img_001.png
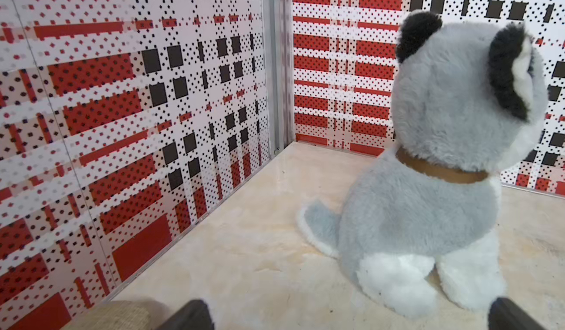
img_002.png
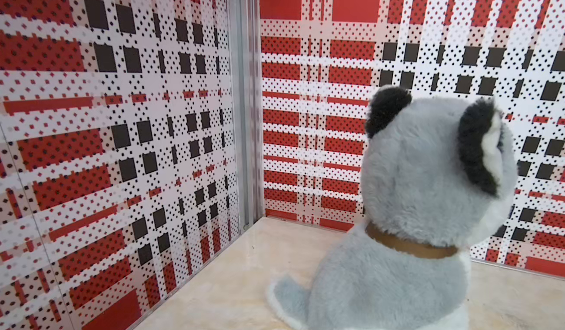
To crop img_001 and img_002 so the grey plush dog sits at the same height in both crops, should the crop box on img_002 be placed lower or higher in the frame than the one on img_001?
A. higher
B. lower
B. lower
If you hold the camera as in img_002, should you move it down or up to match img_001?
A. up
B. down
B. down
